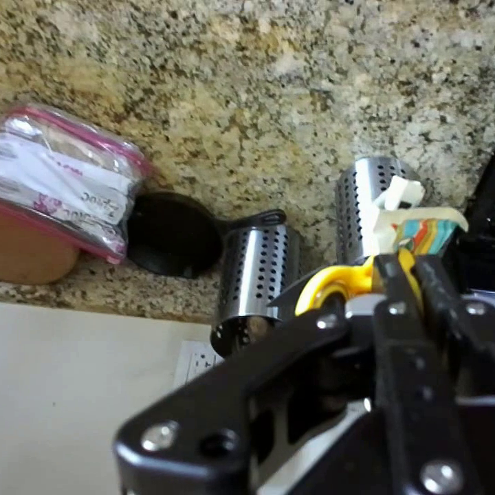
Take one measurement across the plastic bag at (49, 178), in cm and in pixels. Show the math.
Physical size ≈ 14.1 cm
Edge pixels: (31, 224), (75, 117)
Size in the image = √((75 − 31)² + (224 − 117)²) = 116 px
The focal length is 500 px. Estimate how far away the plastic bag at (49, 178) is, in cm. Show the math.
Depth = focal length × physical size / size in the image = 500 × 14.1 / 116 = 60.8 cm
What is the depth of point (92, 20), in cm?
55.2
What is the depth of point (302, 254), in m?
0.80
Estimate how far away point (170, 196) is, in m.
0.71
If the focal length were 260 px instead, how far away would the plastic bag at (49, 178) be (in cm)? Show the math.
Depth = focal length × physical size / size in the image = 260 × 14.1 / 116 = 31.6 cm
